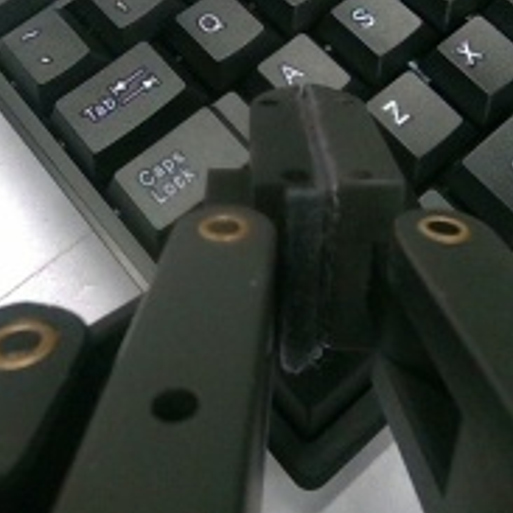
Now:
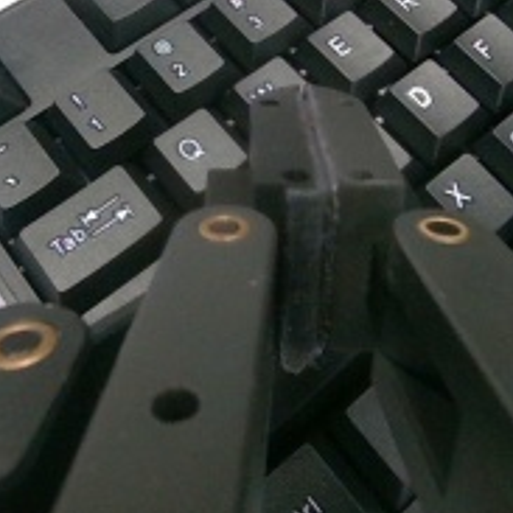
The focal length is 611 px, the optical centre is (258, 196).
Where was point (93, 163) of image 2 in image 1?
[120, 41]
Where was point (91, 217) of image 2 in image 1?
[119, 87]
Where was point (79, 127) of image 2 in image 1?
[106, 9]
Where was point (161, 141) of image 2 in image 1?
[183, 17]
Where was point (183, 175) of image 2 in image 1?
[203, 45]
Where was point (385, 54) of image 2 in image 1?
out of view
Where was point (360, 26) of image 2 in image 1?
out of view
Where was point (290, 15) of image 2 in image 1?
out of view
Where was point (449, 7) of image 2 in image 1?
out of view
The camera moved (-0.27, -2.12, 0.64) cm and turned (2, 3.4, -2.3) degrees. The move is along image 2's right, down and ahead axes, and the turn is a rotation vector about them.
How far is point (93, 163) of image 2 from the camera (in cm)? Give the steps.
Match in image 1: (120, 41)
Lens distortion: small
With the camera's turn undone = (120, 41) rotated by (-2, -3.4, 2.3) degrees = (89, 55)
Parallax in y = 55 - 163 = -108 px
Pixels from centre = 55 - 196 = -141 px
Depth = (focal length * move down - pixels from centre * move ahead) / parallax = (611 * (-2.12) - (-141) * 0.64) / (-108) = (-1295.32 - (-90.24)) / (-108) = -1205.08 / (-108) = 11.2 cm
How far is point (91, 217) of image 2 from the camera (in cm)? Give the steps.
Match in image 1: (119, 87)
Lens distortion: small
With the camera's turn undone = (119, 87) rotated by (-2, -3.4, 2.3) degrees = (85, 101)
Parallax in y = 101 - 217 = -116 px
Pixels from centre = 101 - 196 = -95 px
Depth = (focal length * move down - pixels from centre * move ahead) / parallax = (611 * (-2.12) - (-95) * 0.64) / (-116) = (-1295.32 - (-60.8)) / (-116) = -1234.52 / (-116) = 10.6 cm
